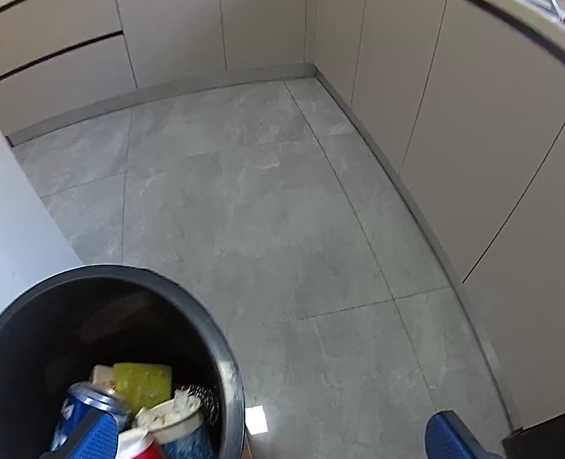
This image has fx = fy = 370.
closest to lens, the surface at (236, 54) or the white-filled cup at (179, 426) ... the white-filled cup at (179, 426)
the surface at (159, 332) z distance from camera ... 12.6 inches
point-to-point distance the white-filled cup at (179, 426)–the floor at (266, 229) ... 36.1 inches
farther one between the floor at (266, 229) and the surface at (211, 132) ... the surface at (211, 132)
